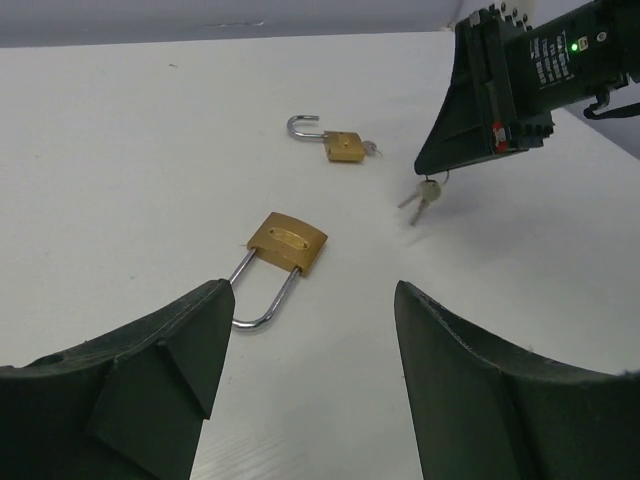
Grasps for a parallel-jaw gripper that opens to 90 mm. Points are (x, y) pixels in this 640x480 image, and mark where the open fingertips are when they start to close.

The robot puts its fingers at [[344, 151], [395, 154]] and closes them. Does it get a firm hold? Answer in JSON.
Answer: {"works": false, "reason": "finger_hits_object"}

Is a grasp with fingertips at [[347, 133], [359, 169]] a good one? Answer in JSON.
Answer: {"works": true}

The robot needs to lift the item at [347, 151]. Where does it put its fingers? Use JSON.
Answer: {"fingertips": [[315, 147], [368, 150]]}

